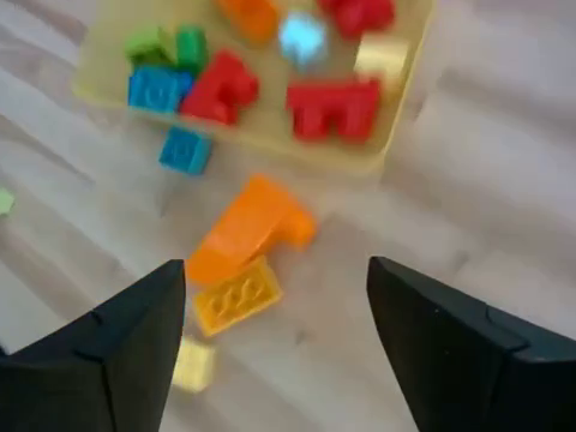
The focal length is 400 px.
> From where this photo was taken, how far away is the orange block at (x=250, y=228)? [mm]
282 millimetres
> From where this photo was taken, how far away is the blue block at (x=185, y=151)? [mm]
323 millimetres
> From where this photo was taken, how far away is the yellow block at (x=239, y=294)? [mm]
286 millimetres
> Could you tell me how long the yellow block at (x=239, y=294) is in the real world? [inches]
2.7 inches
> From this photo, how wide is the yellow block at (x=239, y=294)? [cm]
3.0 centimetres
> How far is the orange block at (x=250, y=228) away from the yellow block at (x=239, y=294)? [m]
0.049 metres
